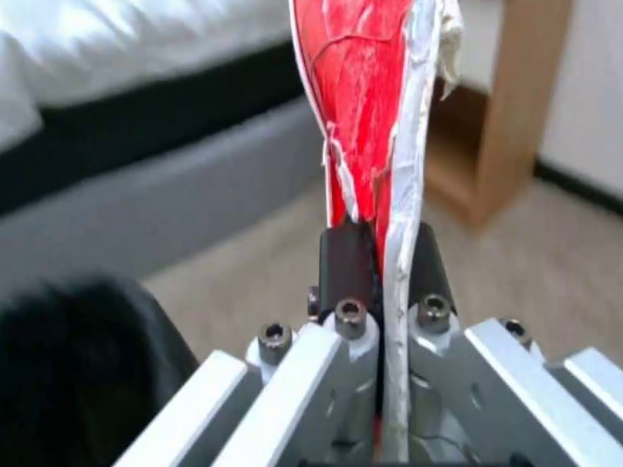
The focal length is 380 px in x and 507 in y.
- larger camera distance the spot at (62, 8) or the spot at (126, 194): The spot at (126, 194).
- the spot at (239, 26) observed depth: 76.1 cm.
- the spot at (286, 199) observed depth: 96.3 cm.
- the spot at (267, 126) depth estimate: 88.9 cm.
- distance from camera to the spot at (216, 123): 83.6 cm.
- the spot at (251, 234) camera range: 93.9 cm.
